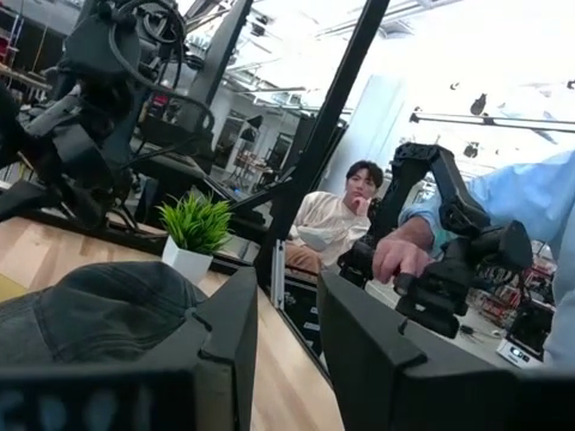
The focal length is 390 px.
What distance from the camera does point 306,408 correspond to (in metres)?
0.384

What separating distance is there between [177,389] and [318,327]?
1.806 ft

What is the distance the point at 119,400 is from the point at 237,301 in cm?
4.9

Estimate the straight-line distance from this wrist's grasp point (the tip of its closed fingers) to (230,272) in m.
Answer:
0.515

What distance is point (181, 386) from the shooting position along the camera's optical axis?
0.034 metres

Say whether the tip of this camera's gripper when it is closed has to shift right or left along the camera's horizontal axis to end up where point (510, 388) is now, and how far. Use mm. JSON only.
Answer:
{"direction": "right", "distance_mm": 20}

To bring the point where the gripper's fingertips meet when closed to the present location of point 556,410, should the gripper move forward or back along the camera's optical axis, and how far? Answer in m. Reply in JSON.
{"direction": "back", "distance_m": 0.071}

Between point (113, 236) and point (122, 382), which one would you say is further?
point (113, 236)

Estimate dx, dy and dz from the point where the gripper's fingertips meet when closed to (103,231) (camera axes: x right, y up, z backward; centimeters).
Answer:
(-26.0, -0.3, -41.5)

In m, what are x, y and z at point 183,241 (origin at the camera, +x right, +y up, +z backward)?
(-0.137, -0.034, -0.501)

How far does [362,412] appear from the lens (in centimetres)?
7.6

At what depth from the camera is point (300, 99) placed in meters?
4.094

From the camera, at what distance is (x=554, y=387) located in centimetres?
3.8

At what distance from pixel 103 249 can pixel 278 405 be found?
286 mm

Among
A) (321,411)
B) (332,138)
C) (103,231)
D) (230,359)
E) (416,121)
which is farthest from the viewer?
(416,121)

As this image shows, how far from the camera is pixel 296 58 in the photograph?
4342 millimetres

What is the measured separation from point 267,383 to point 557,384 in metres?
0.390

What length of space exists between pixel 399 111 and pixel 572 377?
4.220 meters

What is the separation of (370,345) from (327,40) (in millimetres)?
4610

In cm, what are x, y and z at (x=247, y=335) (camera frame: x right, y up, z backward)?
(-0.7, -2.2, -7.1)

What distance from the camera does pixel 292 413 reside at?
36.9 centimetres

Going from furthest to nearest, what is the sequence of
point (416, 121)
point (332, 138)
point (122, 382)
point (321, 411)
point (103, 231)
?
point (416, 121) → point (332, 138) → point (103, 231) → point (321, 411) → point (122, 382)

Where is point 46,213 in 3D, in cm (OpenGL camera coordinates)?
(-31.4, 0.2, -47.9)

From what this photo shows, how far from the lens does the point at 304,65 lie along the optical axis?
171.22 inches

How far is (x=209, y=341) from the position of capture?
0.064 meters

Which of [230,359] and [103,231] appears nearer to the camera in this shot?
[230,359]

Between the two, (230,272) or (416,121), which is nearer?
(230,272)
